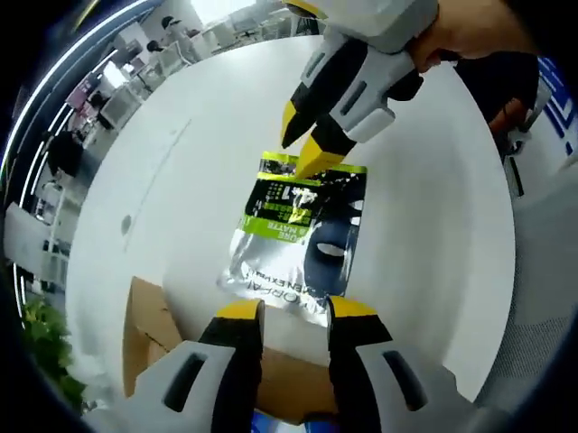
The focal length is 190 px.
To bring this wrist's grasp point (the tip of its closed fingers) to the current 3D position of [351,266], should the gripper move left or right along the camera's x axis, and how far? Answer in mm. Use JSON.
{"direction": "right", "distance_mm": 52}

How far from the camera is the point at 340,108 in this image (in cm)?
10.4

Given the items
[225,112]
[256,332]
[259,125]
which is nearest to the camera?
[256,332]

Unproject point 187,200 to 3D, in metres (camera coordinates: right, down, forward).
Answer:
(-0.147, -0.020, 0.229)

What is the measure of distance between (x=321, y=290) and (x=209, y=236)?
13.6 centimetres

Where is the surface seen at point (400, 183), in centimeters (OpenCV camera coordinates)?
(10.9, -3.3, 17.6)

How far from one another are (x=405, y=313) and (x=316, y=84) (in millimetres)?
206

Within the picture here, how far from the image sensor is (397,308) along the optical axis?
13.5 centimetres

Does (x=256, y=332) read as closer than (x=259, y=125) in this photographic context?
Yes

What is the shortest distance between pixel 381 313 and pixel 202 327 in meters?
0.18

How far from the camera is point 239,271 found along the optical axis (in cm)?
17.6

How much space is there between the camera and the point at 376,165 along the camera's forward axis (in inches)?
7.44

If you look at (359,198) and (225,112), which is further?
(225,112)

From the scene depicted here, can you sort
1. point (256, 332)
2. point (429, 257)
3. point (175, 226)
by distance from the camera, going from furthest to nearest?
point (175, 226)
point (429, 257)
point (256, 332)

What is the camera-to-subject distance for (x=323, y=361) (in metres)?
0.13

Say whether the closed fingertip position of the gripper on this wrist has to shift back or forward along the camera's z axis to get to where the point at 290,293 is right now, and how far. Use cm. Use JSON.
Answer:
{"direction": "forward", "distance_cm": 3.4}

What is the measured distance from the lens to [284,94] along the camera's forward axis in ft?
0.89

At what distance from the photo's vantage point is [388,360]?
5.4 centimetres

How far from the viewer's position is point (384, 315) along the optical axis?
13.6cm

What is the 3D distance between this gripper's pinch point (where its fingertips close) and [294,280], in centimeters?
3.9

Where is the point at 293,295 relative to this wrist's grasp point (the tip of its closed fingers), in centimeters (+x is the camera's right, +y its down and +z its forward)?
(0.0, 2.0, 3.3)

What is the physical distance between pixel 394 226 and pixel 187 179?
0.893ft

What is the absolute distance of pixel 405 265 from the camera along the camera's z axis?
147 millimetres

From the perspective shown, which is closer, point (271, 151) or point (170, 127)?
point (271, 151)

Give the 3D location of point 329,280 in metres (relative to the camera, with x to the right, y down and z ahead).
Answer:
(0.029, 0.056, 0.157)

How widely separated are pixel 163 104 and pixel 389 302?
73.6 centimetres

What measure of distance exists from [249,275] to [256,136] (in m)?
0.18
